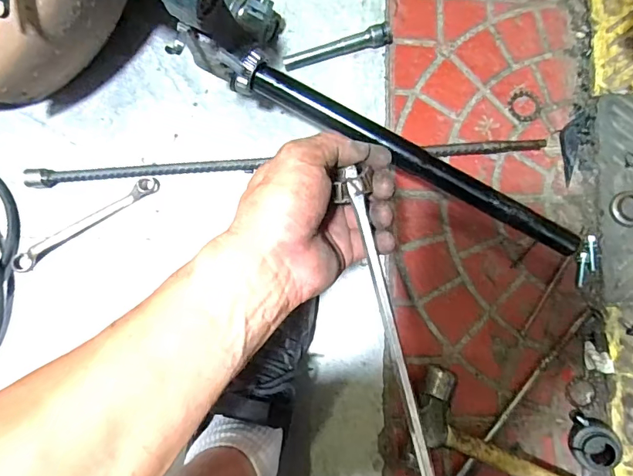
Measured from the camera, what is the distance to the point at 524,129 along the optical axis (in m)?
0.533

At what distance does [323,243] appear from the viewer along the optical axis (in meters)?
0.296

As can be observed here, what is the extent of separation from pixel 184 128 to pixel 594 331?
1.726ft

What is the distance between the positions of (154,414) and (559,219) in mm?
482

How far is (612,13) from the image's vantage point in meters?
0.538

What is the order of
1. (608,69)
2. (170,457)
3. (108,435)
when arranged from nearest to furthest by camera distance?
1. (108,435)
2. (170,457)
3. (608,69)

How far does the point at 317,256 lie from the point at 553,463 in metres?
0.410

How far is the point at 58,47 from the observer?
1.422 ft

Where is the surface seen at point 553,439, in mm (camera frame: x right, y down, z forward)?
(265, 224, 499)

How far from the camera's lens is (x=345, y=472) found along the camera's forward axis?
48.1cm

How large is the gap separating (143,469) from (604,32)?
2.118 ft

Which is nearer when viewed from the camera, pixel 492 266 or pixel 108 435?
pixel 108 435

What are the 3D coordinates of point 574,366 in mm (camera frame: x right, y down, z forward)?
(291, 145, 503)

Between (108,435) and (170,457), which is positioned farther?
(170,457)

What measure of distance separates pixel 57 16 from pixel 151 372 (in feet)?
1.175

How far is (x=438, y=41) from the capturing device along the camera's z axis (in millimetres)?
535

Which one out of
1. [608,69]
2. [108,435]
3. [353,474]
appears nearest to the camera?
[108,435]

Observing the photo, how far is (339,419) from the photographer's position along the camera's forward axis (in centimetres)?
48.7

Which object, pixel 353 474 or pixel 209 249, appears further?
pixel 353 474

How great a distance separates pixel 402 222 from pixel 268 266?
0.889 feet

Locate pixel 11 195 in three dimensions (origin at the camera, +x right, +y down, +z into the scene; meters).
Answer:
(-0.355, -0.050, 0.521)

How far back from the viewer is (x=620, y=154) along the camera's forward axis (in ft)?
1.720

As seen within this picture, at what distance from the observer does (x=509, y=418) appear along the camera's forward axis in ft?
1.623
